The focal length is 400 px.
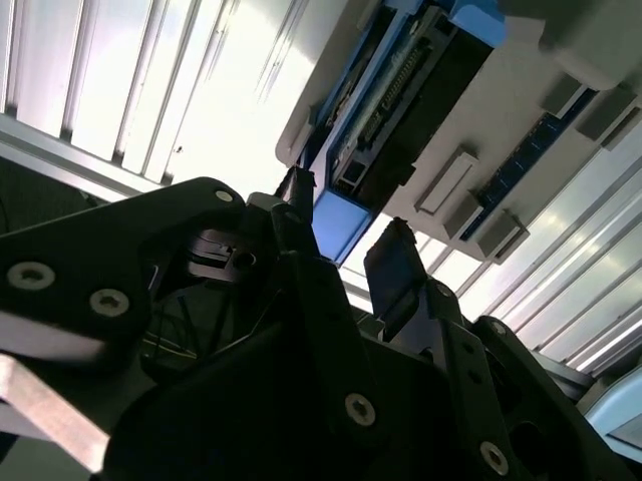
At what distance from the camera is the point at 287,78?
27.8 centimetres

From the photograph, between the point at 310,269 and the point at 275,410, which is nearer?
the point at 275,410

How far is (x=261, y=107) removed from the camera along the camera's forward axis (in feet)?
0.949

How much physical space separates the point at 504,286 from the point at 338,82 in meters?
0.244

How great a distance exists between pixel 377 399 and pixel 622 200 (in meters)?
0.354

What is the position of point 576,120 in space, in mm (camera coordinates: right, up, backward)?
(182, 84, -279)

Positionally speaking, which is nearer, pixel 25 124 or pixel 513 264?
pixel 25 124

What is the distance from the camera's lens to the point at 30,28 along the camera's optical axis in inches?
10.42

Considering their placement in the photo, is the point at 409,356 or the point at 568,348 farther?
the point at 568,348

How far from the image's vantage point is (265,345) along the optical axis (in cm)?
7.7

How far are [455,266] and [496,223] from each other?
56 mm

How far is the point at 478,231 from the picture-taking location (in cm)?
32.9

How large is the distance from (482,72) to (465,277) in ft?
0.594

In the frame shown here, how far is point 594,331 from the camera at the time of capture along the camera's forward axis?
39.9 cm

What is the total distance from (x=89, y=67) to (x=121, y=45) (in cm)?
3.0

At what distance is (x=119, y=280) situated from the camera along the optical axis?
0.225ft

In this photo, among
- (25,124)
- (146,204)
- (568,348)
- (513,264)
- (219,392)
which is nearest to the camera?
(219,392)

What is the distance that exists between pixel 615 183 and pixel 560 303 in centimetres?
12.5

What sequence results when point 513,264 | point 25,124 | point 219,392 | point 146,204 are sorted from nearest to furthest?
1. point 219,392
2. point 146,204
3. point 25,124
4. point 513,264

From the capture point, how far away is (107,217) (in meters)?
0.080

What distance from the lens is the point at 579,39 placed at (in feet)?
0.426

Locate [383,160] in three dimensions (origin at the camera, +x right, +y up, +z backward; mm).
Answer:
(23, 28, -145)

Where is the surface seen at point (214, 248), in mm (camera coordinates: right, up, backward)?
(-27, -2, -101)
